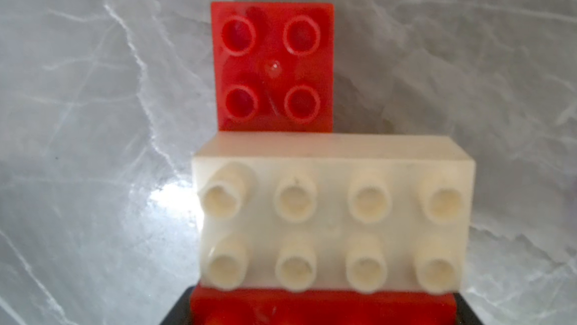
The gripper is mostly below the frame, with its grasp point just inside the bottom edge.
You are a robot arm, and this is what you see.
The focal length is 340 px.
Please estimate the fingertips' distance from the white brick.
(A) 5.1 centimeters
(B) 3.5 centimeters
B
